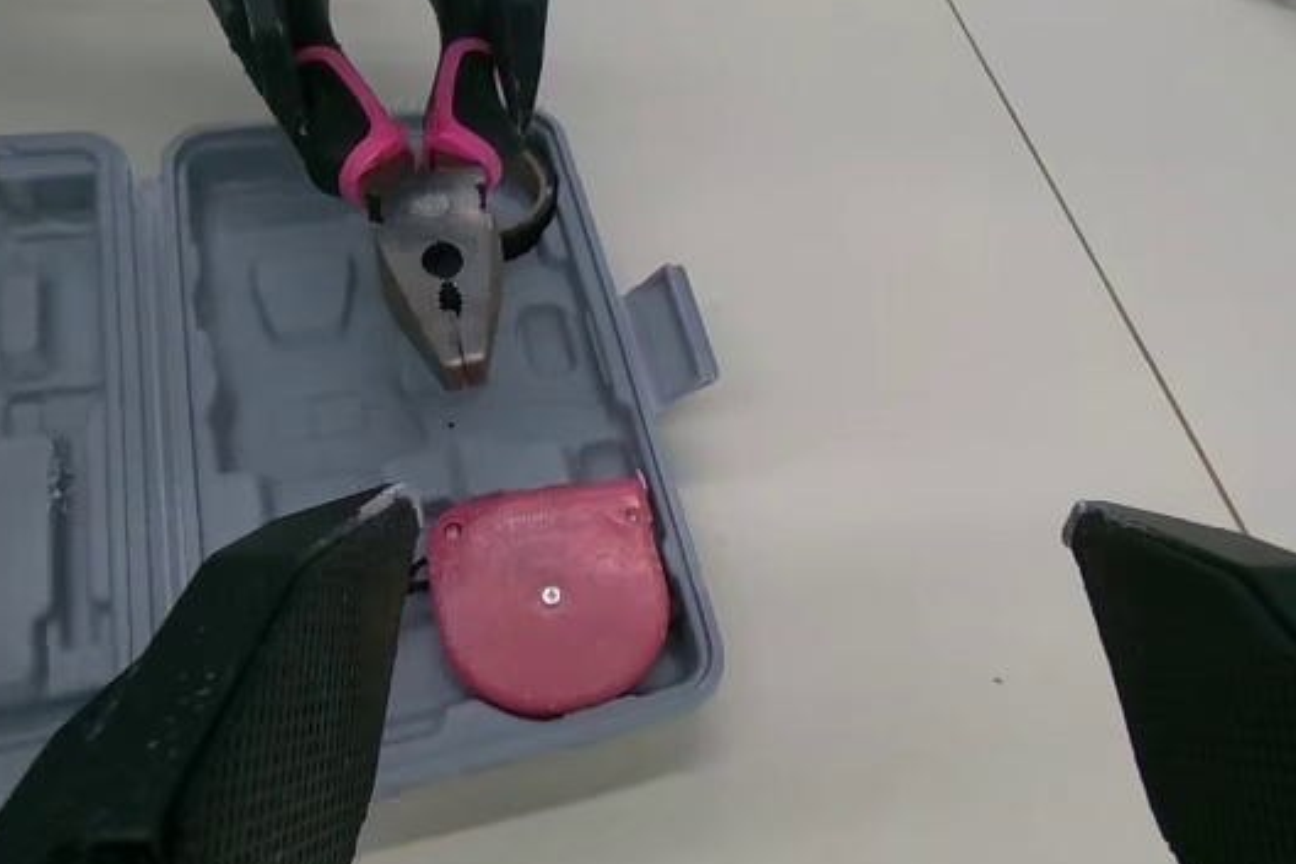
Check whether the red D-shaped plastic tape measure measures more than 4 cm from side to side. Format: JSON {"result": true}
